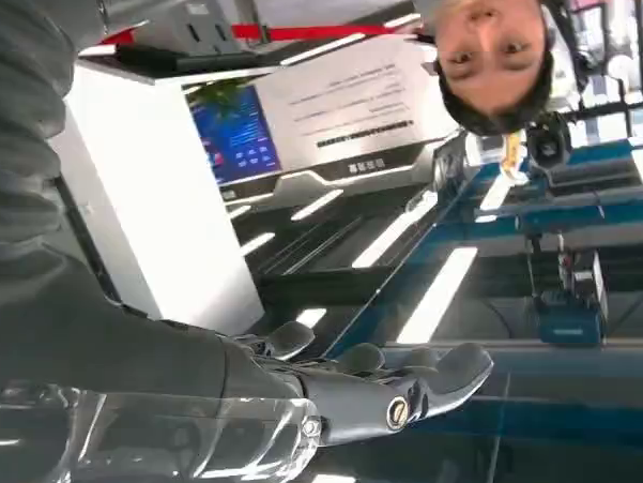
What's the z-distance of point (634,389) from the camera?

1.9 meters

ok so point (569,287) and point (429,325), which one is further away from the camera in this shot

point (429,325)

What's the z-distance of point (147,296) from the camera?

3.2 meters

